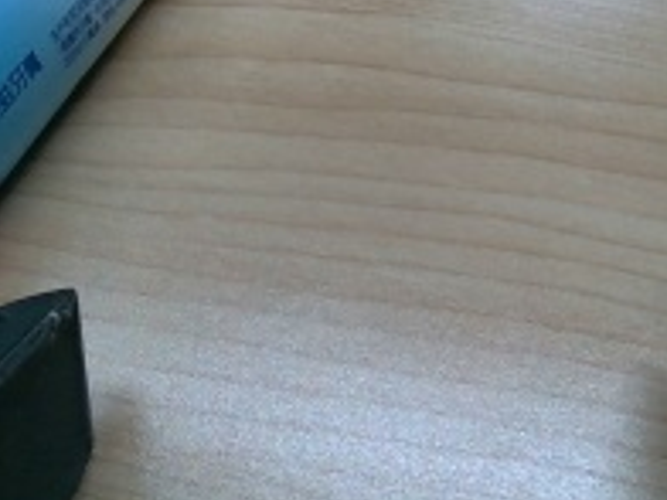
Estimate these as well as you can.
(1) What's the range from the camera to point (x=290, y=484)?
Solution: Its depth is about 10.1 centimeters.
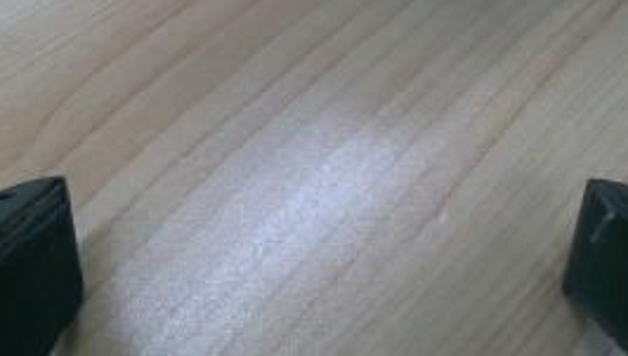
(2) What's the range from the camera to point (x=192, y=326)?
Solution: Its depth is about 9.4 centimeters.
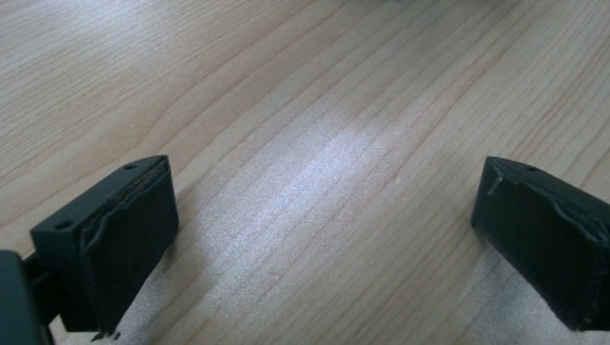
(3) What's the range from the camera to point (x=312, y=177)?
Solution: Its depth is about 10.5 centimeters.
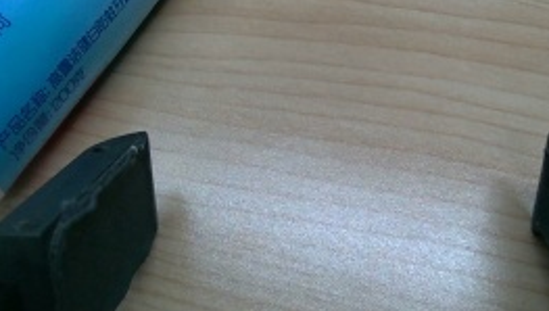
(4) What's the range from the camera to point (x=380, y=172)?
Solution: Its depth is about 11.0 centimeters.
